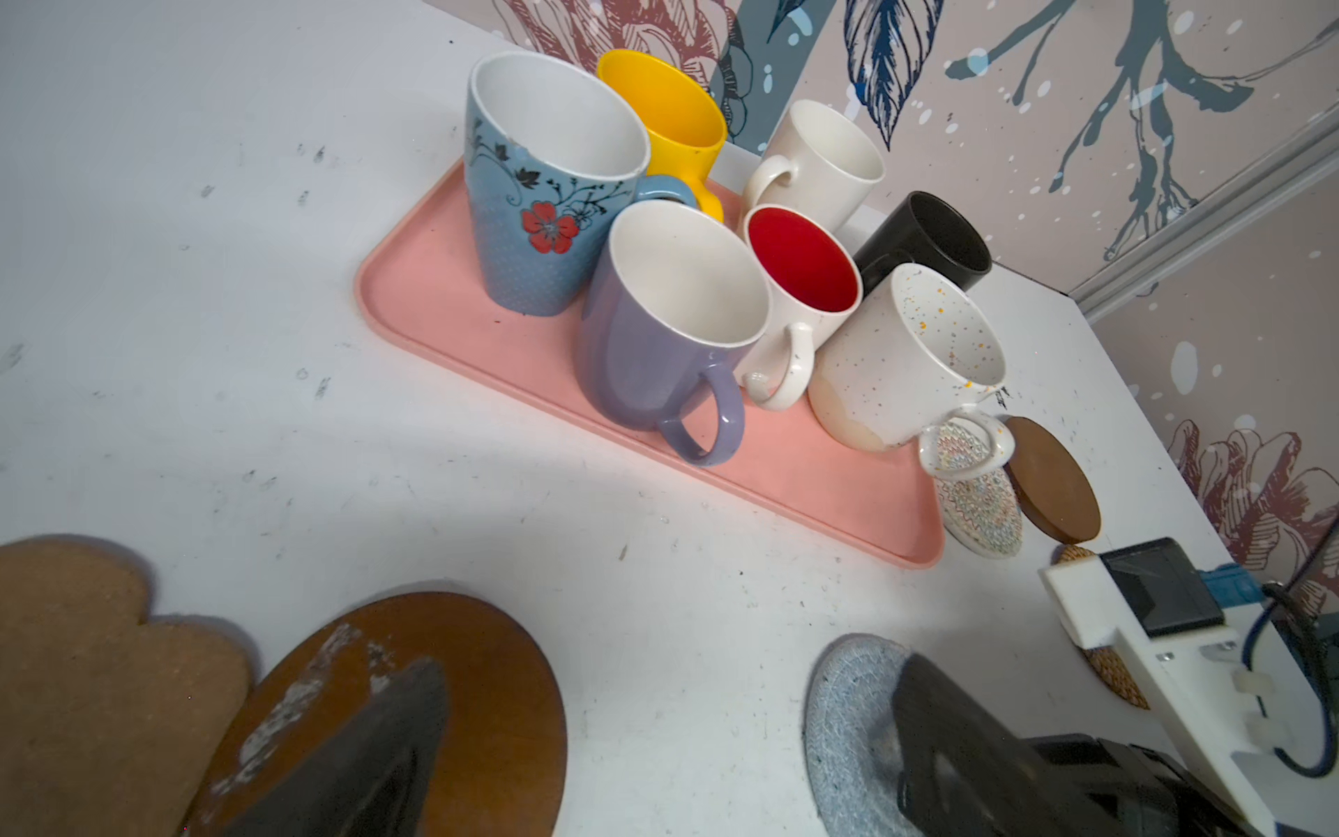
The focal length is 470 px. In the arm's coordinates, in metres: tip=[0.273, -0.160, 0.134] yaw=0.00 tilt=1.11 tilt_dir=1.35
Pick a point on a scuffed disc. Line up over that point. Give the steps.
Scuffed disc: at (492, 689)
Going straight down, the gripper lands at: (542, 714)
Gap right in the picture ≈ -0.020 m
Gap up in the picture ≈ 0.007 m
Picture right, in the arm's axes = (cos(yaw), sin(yaw)) = (cos(0.00), sin(0.00)) = (1.000, 0.000)
Picture up, in the arm's axes = (-sin(yaw), cos(yaw)) = (0.000, 1.000)
Move = gap right * picture right + gap up * picture up = -0.020 * (1.000, 0.000) + 0.007 * (0.000, 1.000) = (-0.020, 0.007) m
New position = tip + move = (0.273, -0.160) + (-0.020, 0.007) = (0.253, -0.153) m
Length of the move = sqrt((-0.020)^2 + 0.007^2) = 0.021 m
Already lined up (within 0.02 m)? 0.021 >= 0.02, so no
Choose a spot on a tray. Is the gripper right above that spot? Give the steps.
Tray: at (797, 478)
Going straight down, the gripper lands at: (542, 714)
Gap right in the picture ≈ 0.148 m
Gap up in the picture ≈ 0.123 m
Picture right, in the arm's axes = (cos(yaw), sin(yaw)) = (cos(0.00), sin(0.00)) = (1.000, 0.000)
Picture up, in the arm's axes = (-sin(yaw), cos(yaw)) = (0.000, 1.000)
Move = gap right * picture right + gap up * picture up = 0.148 * (1.000, 0.000) + 0.123 * (0.000, 1.000) = (0.148, 0.123) m
New position = tip + move = (0.273, -0.160) + (0.148, 0.123) = (0.421, -0.037) m
Length of the move = sqrt(0.148^2 + 0.123^2) = 0.192 m
Lined up (within 0.02 m)? 0.192 >= 0.02, so no
